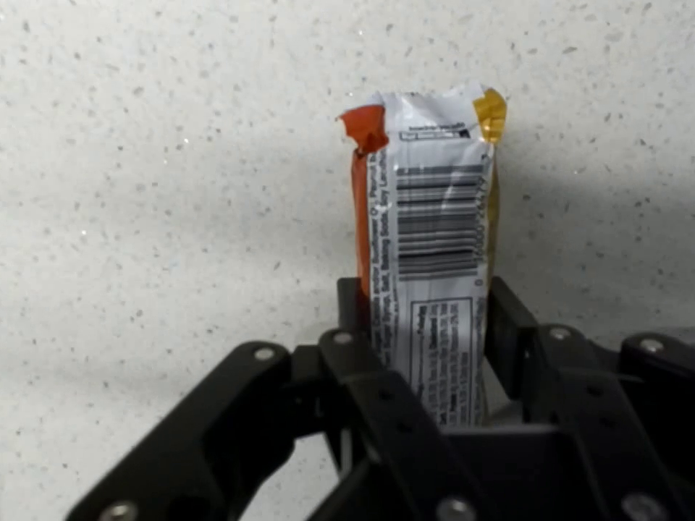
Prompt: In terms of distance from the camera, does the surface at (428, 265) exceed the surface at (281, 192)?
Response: No.

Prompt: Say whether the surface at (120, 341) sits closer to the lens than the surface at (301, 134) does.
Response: No.

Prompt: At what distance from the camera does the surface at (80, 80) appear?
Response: Approx. 19.2cm.

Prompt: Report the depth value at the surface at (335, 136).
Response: Approx. 19.9cm.

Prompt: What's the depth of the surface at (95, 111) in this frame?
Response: Approx. 19.6cm.

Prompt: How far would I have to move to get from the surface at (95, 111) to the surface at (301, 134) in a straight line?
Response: Approx. 7.9cm.

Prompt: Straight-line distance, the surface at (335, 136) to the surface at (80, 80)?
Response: Approx. 9.7cm.

